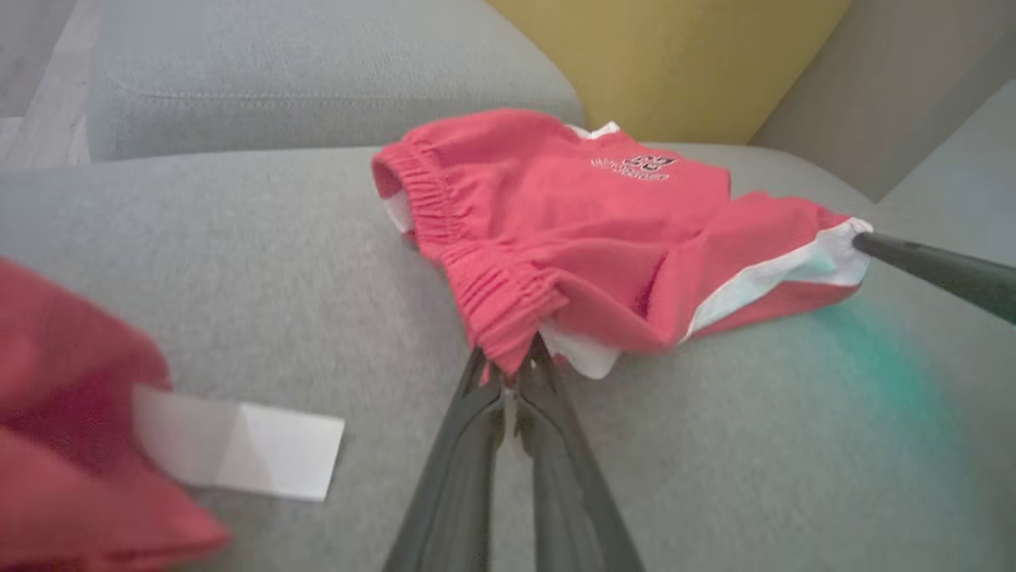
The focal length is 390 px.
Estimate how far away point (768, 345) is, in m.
0.21
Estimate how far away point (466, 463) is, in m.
0.07
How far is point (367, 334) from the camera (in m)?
0.16
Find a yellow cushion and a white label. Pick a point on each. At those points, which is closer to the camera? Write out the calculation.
Yellow cushion: pixel (675, 63), depth ~ 49.1 cm
White label: pixel (237, 448), depth ~ 11.7 cm
Comparison: 11.7 < 49.1
Closer: white label
